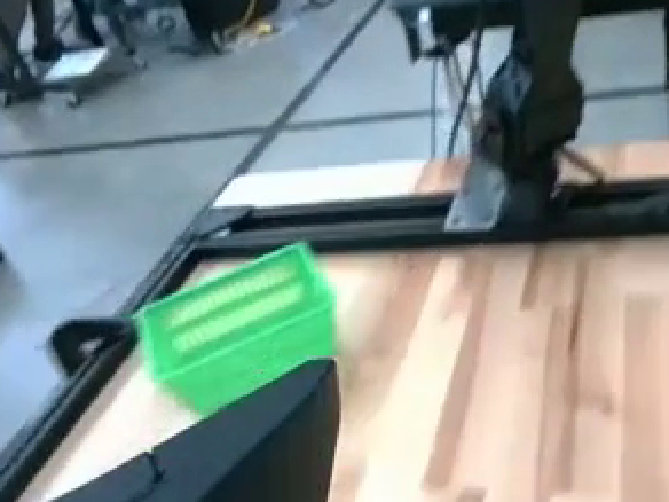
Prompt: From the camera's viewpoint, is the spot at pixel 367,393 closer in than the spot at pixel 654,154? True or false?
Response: true

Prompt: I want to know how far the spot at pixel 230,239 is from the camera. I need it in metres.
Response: 0.840 metres

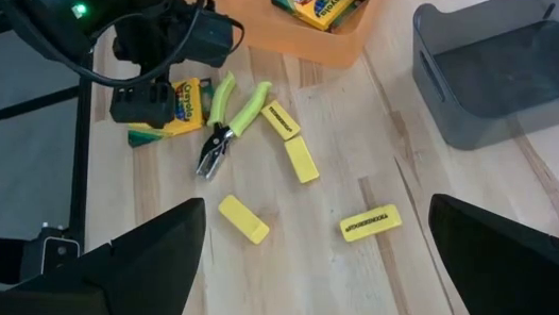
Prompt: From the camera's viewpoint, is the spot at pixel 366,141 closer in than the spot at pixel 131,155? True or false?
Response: true

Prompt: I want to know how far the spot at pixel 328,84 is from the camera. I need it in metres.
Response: 0.412 metres

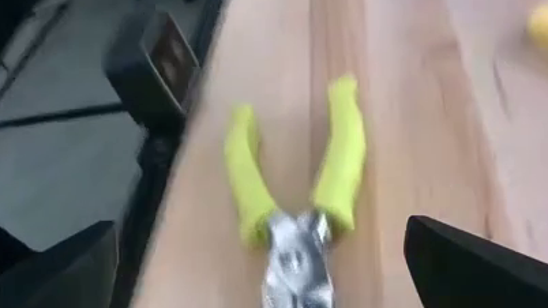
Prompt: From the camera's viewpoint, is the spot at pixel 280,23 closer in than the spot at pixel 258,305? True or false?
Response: false

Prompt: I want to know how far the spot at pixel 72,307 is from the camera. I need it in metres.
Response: 0.076 metres

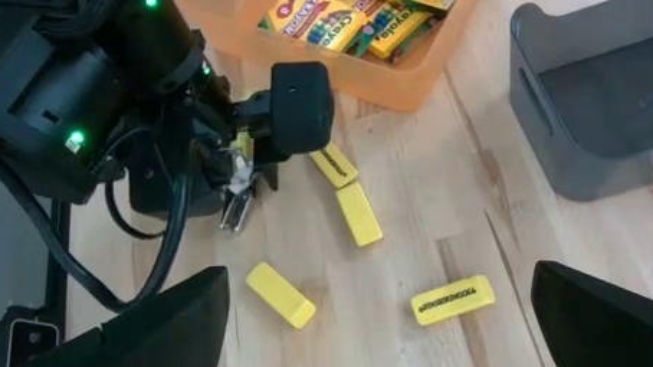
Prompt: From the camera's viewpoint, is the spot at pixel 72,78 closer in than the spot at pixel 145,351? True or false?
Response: false

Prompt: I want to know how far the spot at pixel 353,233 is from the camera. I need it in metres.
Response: 0.374 metres

